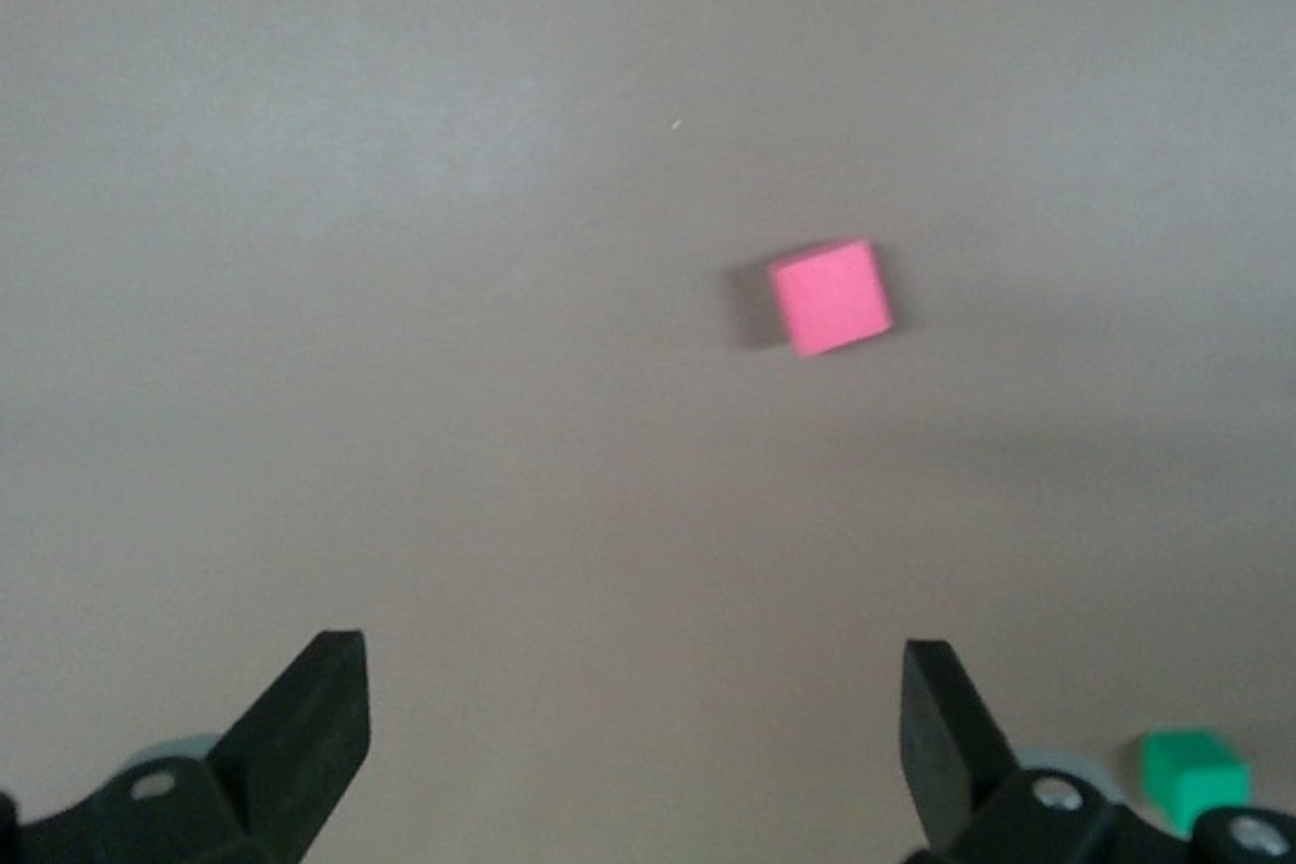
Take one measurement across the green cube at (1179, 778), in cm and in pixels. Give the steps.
Physical size ≈ 6.8 cm
Opposite edges: (1147, 795), (1230, 752)
Apparent size = √((1230 − 1147)² + (795 − 752)²) = 93 px
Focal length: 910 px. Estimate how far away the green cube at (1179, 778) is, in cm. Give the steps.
Depth = focal length × physical size ÷ apparent size = 910 × 6.8 ÷ 93 = 66.5 cm
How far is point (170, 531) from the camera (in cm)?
67.0
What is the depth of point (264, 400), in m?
0.655
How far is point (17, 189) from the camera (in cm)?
63.2
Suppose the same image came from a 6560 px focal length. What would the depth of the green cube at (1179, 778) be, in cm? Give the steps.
Depth = focal length × physical size ÷ apparent size = 6560 × 6.8 ÷ 93 = 479.7 cm
